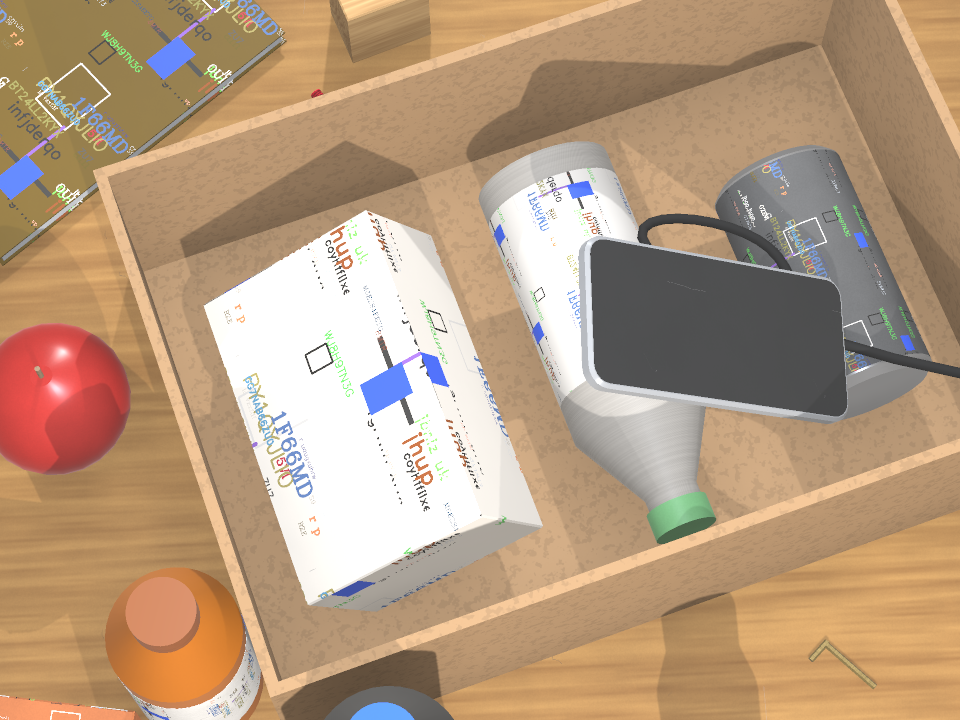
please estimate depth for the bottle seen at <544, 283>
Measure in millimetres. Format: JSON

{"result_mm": 1138}

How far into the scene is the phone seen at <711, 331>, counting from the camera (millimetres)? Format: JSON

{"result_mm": 1069}

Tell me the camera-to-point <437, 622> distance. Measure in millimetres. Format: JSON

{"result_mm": 1144}

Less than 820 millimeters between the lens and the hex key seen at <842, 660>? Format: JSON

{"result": false}

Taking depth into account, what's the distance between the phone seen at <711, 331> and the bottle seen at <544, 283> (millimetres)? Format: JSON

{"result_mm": 103}

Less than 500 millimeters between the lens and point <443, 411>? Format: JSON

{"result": false}

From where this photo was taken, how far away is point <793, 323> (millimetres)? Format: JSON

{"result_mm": 1096}

